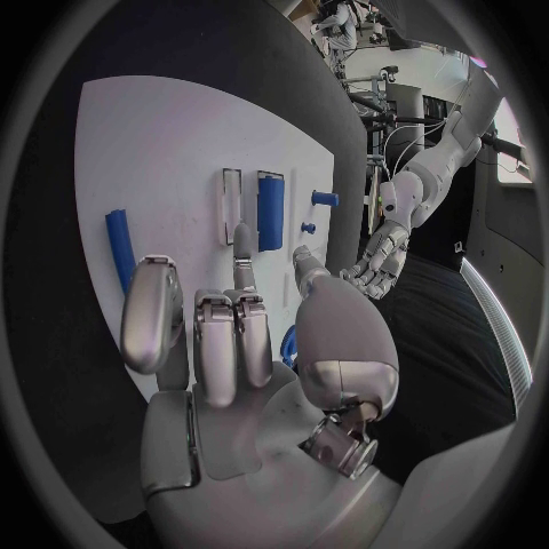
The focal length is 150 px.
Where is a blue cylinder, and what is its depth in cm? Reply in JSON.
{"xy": [271, 189], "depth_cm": 13.3}
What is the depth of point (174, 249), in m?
0.109
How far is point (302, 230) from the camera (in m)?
0.230
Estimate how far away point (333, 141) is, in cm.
27.4
